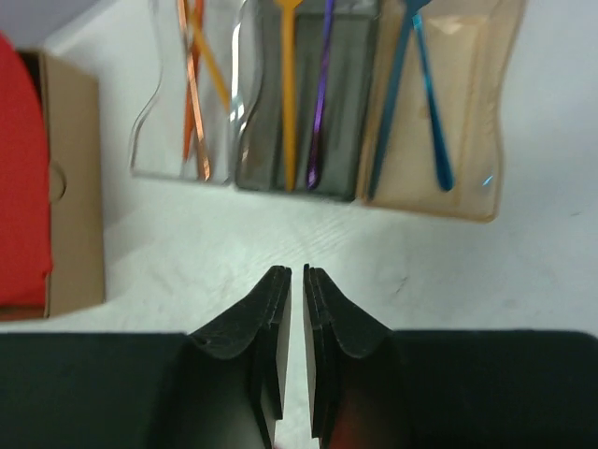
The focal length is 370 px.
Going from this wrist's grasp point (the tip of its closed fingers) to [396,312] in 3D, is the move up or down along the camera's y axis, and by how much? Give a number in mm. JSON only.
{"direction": "down", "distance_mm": 50}

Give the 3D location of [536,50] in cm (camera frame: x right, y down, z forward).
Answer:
(17.4, -12.6, 26.5)

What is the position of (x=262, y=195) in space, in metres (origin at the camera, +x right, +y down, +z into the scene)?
(-0.029, -0.023, 0.304)

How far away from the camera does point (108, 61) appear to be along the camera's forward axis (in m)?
0.336

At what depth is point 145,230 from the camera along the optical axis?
1.068 ft

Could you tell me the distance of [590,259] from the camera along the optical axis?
10.11 inches

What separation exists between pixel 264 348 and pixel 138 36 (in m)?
0.350

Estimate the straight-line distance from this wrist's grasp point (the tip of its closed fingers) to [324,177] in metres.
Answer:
0.156

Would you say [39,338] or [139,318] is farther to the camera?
[139,318]

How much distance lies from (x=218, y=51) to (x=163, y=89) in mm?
80

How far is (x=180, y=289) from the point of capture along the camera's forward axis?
1.044 feet

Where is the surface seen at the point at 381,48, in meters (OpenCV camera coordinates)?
(0.058, -0.119, 0.249)

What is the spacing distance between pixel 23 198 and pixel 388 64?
27.9 centimetres

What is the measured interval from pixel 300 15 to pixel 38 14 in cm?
24.6

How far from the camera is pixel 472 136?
0.892 feet

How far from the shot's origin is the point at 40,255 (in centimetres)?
25.9

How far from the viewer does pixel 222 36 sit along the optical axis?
0.869 feet

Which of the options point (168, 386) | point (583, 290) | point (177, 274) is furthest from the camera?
point (177, 274)

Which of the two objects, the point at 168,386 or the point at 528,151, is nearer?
the point at 168,386

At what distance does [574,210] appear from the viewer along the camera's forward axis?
0.850 feet

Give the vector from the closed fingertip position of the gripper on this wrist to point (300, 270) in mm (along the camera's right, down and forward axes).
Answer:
(6, 20, 148)

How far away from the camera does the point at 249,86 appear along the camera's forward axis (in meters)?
0.268

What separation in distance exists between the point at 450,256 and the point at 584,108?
0.457 ft

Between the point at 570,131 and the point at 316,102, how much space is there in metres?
0.186

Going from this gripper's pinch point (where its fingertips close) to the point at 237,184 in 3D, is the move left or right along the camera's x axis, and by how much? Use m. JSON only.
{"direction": "left", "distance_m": 0.045}

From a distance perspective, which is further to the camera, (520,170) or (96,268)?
(96,268)

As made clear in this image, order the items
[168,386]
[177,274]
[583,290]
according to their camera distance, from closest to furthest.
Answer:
[168,386], [583,290], [177,274]
